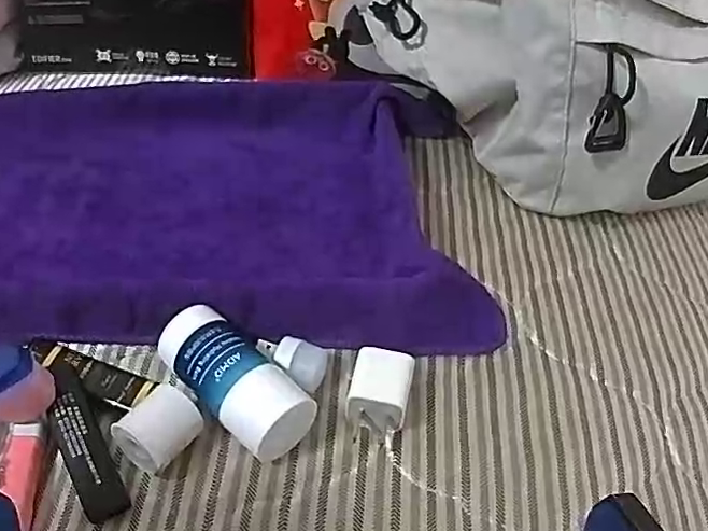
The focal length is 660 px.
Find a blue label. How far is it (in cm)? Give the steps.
Position in the image: (214, 355)
Opposite edges: (192, 388), (240, 335)
Size in pixels = √((240 − 192)² + (388 − 335)²) = 72 px
True size ≈ 3.3 cm
Depth = focal length × true size ÷ size in pixels = 660 × 3.3 ÷ 72 = 30.2 cm
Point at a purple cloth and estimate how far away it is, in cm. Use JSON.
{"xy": [101, 210], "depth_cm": 40.6}
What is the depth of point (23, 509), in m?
0.260
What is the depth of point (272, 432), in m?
0.277
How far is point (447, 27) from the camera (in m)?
0.385
